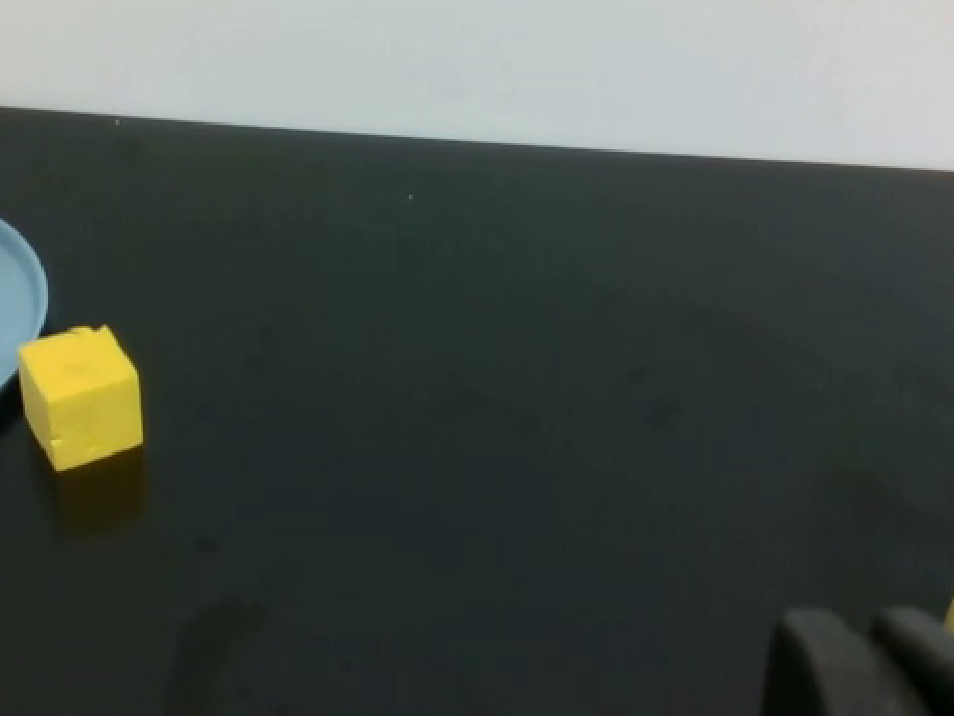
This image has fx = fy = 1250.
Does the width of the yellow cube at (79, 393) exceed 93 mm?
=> No.
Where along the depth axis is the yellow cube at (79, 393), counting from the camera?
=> Roughly 0.434 m.
